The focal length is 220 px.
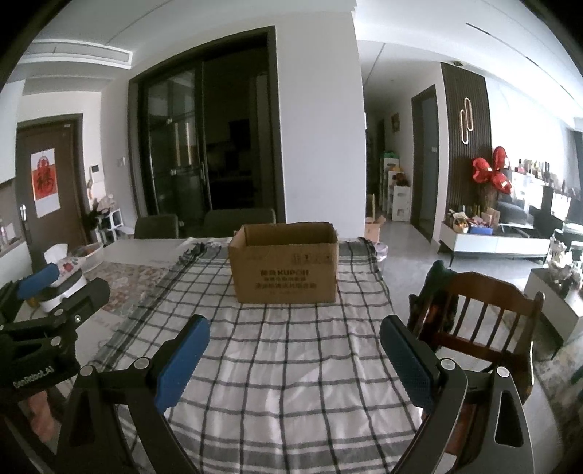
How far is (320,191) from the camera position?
1548 millimetres

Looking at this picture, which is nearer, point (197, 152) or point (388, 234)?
point (197, 152)

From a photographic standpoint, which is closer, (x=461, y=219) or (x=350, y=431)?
(x=350, y=431)

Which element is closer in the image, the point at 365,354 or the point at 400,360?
the point at 400,360

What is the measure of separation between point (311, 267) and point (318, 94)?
4.509 feet

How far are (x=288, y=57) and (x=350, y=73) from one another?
457mm

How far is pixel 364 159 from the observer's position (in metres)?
1.415

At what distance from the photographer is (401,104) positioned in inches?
118.72

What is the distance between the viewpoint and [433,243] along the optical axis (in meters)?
2.485

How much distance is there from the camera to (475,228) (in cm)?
173.9

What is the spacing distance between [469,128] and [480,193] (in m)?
0.747

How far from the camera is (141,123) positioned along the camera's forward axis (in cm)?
155.5

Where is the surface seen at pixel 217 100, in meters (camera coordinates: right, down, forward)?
(-0.646, -1.251, 1.485)

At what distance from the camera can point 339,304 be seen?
0.494 meters

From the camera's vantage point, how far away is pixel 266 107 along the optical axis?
4.855ft

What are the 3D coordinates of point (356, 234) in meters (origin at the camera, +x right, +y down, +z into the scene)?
(0.461, -0.128, 1.642)

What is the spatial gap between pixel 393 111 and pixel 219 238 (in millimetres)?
4227

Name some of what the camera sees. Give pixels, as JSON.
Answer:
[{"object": "wooden chair", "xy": [485, 317]}]
